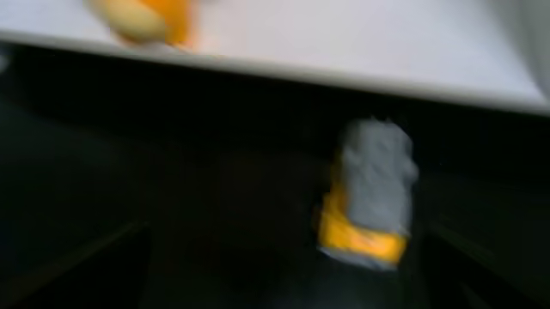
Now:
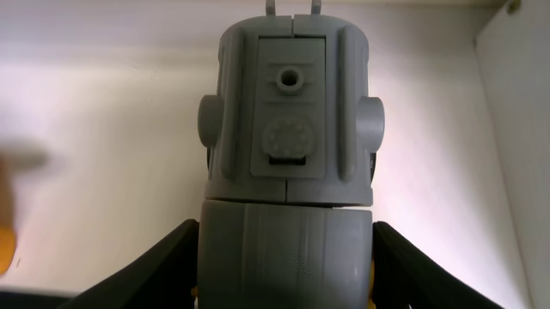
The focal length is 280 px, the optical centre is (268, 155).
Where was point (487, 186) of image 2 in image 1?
[513, 28]
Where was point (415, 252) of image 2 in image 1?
on the gripper
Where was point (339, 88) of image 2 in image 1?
out of view
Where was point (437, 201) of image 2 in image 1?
[480, 33]
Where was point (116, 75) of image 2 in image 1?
out of view
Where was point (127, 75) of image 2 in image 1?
out of view
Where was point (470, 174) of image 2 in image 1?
[502, 21]
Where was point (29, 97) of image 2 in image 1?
out of view
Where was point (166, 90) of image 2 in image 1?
out of view
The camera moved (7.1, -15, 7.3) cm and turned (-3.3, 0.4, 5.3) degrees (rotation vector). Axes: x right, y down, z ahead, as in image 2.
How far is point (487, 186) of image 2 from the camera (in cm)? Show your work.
In image 1: (513, 28)
Lens distortion: small
With the camera's turn undone = (513, 28) rotated by (3.3, -0.4, -5.3) degrees = (503, -14)
Disparity in y = -14 - 186 = -200 px
Pixels from centre = -14 - 155 = -169 px
Depth = (focal length * move down - pixels from centre * move ahead) / disparity = (280 * (-15) - (-169) * 7.3) / (-200) = (-4200 - (-1233.7)) / (-200) = -2966.3 / (-200) = 14.8 cm
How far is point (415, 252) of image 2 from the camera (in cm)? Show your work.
In image 1: it moves with the camera, so can't triangulate
Estimated depth ≈ 8.2 cm
